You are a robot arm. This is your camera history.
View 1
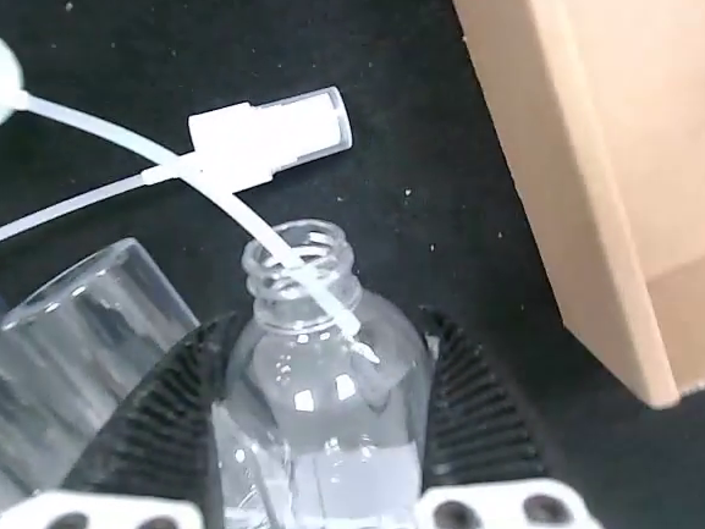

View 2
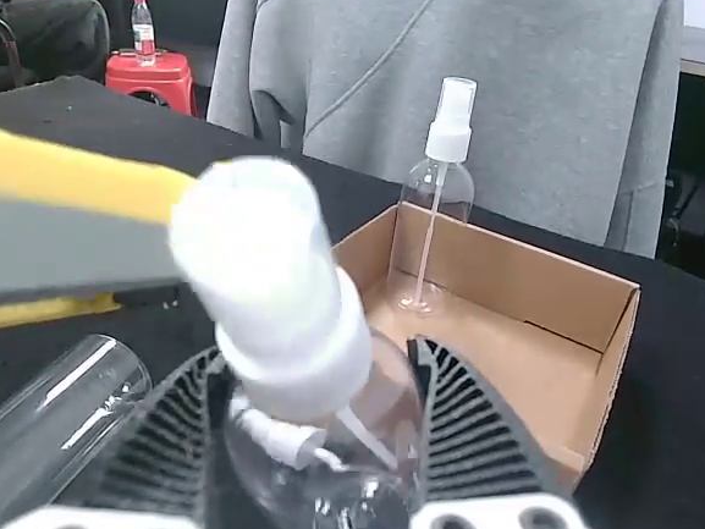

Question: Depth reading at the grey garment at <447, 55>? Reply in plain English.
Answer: Depth: 56.3 cm.

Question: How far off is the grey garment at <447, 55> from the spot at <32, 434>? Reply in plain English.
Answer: They're about 49.7 cm apart.

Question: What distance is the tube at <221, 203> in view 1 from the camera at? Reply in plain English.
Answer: Its depth is about 16.0 cm.

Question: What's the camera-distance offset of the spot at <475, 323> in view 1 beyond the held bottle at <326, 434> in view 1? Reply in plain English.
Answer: by 8.4 cm

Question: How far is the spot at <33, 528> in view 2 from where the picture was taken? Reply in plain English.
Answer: Approximately 7.5 cm.

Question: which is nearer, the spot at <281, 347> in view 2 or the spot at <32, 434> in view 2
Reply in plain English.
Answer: The spot at <281, 347> in view 2.

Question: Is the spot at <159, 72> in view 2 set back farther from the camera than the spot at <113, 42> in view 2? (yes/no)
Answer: No.

